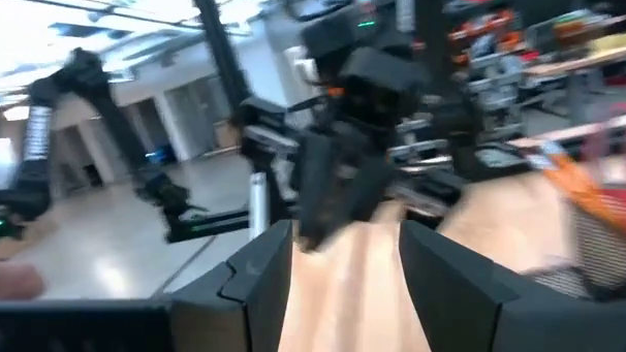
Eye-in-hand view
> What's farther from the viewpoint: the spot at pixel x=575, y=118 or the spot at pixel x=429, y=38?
The spot at pixel x=575, y=118
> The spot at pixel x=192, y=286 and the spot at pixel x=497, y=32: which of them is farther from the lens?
The spot at pixel x=497, y=32
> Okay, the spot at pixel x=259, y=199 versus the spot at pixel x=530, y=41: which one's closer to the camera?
The spot at pixel x=259, y=199
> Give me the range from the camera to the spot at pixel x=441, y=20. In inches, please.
Approx. 19.4 inches
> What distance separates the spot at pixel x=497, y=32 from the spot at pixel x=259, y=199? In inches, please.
Approx. 73.0 inches
